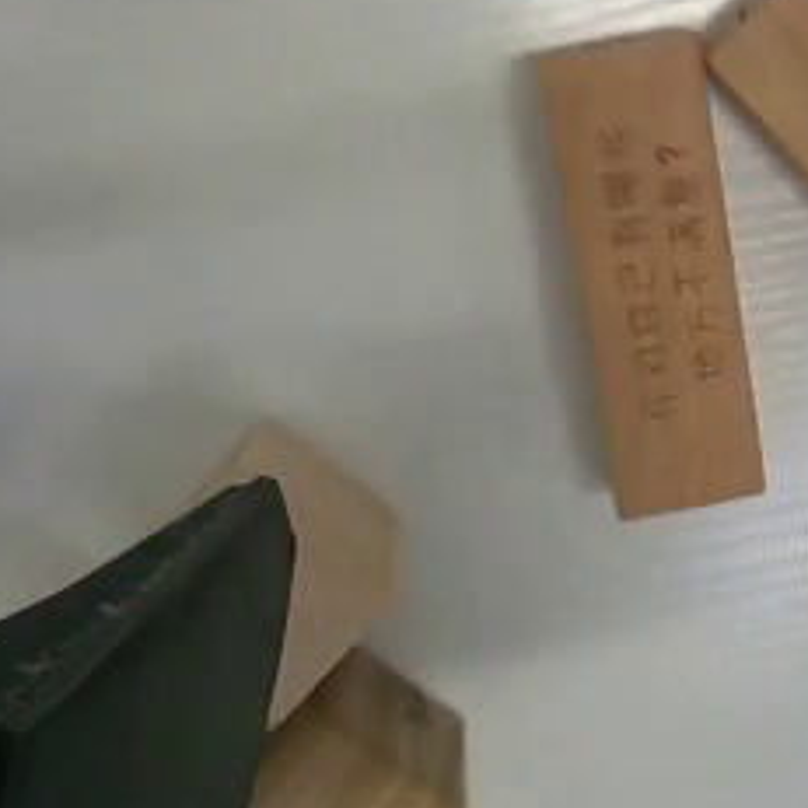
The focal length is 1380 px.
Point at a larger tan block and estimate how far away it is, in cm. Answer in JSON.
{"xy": [341, 522], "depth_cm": 20.6}
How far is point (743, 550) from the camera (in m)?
0.238
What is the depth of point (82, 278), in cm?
21.3
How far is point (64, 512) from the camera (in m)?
0.223
